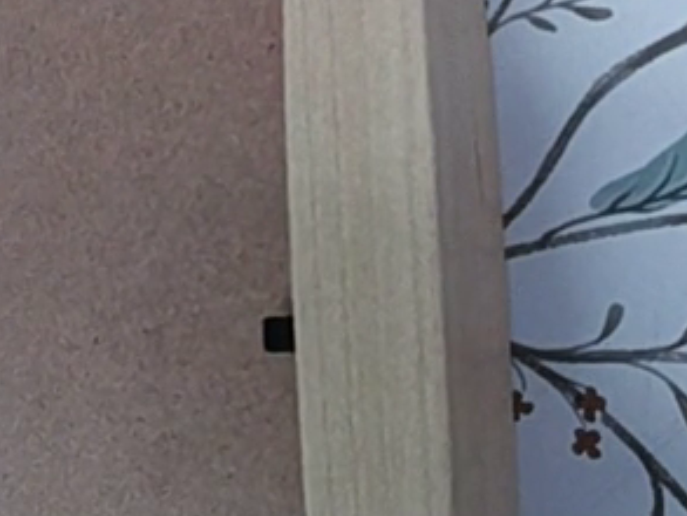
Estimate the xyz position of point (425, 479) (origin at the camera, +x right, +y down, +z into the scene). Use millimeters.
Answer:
(9, 24, 83)

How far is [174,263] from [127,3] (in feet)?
0.153

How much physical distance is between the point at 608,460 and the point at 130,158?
8.6 cm

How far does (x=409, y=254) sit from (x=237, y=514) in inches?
2.01

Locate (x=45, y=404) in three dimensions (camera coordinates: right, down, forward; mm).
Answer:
(-52, 24, 132)

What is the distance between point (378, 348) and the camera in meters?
0.086

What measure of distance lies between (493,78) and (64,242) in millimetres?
76

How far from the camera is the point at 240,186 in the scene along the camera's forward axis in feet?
0.385

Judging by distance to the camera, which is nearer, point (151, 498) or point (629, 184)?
point (629, 184)

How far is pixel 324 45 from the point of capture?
3.73 inches

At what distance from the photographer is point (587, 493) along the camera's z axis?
0.098m

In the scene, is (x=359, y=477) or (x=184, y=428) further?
(x=184, y=428)

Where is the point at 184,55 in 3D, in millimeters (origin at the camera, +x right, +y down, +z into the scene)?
(-25, -32, 124)

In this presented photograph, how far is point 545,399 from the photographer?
0.101 meters

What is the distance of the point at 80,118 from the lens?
13.3 cm

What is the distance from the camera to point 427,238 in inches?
3.52

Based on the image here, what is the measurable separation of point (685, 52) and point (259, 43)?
0.061m

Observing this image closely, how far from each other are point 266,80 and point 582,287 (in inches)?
2.14

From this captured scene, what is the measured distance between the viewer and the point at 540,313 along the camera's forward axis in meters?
0.103

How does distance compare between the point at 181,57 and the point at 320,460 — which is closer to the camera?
the point at 320,460

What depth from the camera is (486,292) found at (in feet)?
0.323
